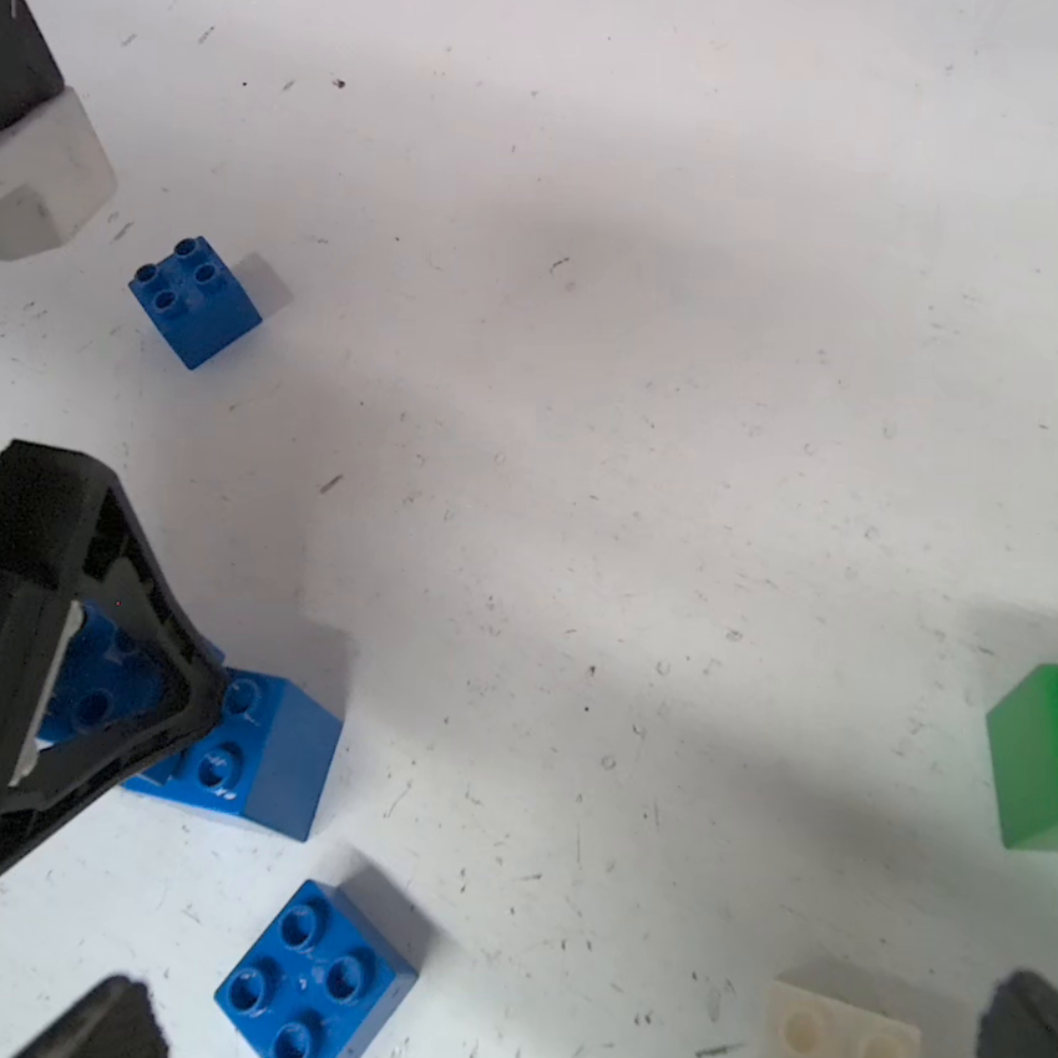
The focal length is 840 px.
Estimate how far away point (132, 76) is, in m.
0.390
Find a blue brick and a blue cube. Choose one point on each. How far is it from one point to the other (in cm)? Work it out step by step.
Blue brick: pixel (314, 992), depth: about 19.3 cm
Blue cube: pixel (247, 774), depth: about 19.9 cm
Gap in the image plane: about 4.8 cm
Depth gap = 19.9 - 19.3 = 0.6 cm
Straight-line distance = sqrt(gap in the image plane^2 + depth gap^2) = sqrt(4.8^2 + 0.6^2) = 4.8 cm
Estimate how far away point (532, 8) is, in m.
0.376
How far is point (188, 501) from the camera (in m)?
0.281
